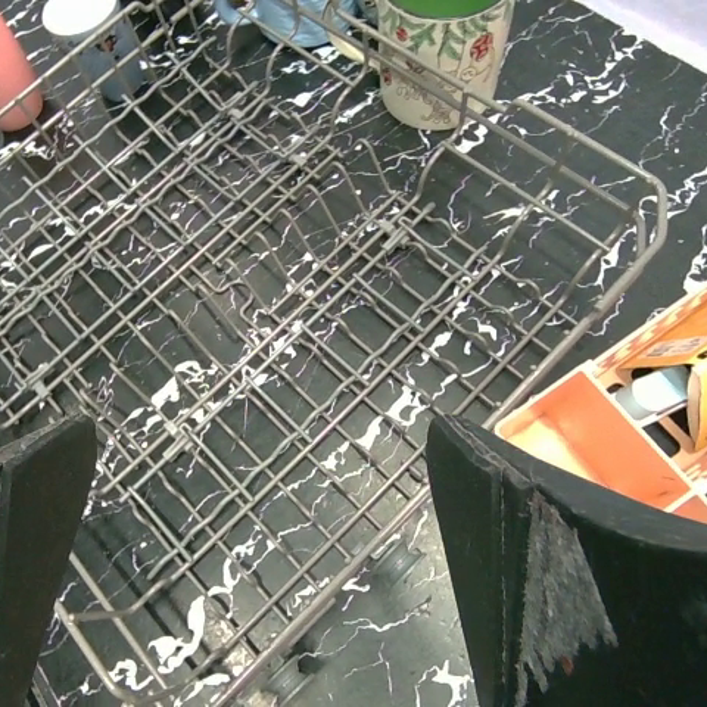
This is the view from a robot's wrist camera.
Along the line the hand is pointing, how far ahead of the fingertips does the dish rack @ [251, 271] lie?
About 28.0 cm, forward only.

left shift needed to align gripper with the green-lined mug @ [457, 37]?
No.

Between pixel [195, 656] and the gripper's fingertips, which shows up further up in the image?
In the image, the gripper's fingertips appear further up.

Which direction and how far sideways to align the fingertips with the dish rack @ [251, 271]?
Just about 2.2 cm to the left.

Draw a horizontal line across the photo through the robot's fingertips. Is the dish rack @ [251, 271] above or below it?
The dish rack @ [251, 271] appears above the robot's fingertips in the photo.

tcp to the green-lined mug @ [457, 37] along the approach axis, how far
Still 36.1 cm.

